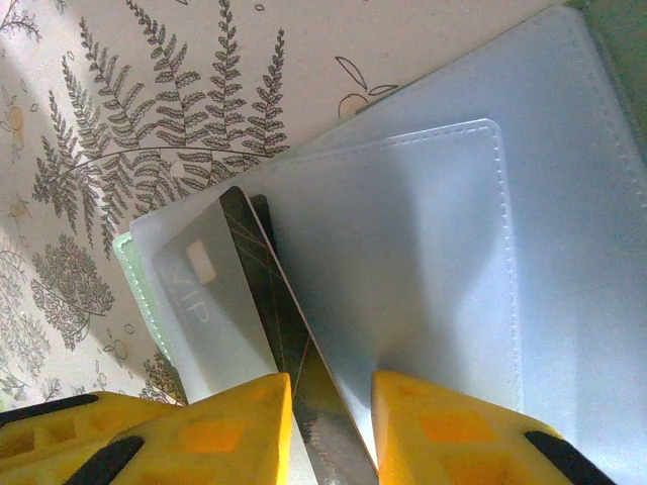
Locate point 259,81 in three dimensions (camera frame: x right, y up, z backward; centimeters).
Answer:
(-1.9, 4.5, -11.0)

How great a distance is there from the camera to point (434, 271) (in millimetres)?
89

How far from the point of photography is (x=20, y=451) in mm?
120

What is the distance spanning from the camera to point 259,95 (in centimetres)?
11.1

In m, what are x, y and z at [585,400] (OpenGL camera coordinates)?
(0.053, -0.033, -0.080)

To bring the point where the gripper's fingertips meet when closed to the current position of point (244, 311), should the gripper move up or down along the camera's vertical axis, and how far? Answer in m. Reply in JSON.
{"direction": "up", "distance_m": 0.018}

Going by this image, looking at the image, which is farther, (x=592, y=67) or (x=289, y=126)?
(x=289, y=126)

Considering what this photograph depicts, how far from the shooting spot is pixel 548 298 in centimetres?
8.0

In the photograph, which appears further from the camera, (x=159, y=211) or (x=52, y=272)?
(x=52, y=272)

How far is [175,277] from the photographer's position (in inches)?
4.64

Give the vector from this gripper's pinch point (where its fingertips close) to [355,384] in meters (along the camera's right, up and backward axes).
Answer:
(0.006, -0.002, -0.011)

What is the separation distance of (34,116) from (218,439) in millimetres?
181

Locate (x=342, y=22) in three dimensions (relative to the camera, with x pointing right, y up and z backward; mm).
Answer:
(4, 53, -94)

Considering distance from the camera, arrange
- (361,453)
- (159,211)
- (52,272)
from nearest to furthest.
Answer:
1. (361,453)
2. (159,211)
3. (52,272)

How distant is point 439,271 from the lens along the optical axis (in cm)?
8.8

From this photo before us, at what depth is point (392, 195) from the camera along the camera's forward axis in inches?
3.56

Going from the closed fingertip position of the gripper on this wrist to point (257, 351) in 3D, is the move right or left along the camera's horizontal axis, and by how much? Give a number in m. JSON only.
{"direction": "left", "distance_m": 0.019}

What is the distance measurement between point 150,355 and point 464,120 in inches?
5.71

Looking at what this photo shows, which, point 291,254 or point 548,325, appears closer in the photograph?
point 548,325

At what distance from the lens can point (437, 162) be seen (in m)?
0.085

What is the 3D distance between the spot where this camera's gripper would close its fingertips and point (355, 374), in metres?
0.013

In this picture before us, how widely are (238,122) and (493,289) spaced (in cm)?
8.3

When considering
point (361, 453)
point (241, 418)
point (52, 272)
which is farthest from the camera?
point (52, 272)

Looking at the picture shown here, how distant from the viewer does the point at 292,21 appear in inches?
3.99

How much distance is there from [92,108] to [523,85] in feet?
0.500

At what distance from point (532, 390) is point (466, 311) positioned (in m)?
0.022

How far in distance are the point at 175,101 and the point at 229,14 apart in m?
0.033
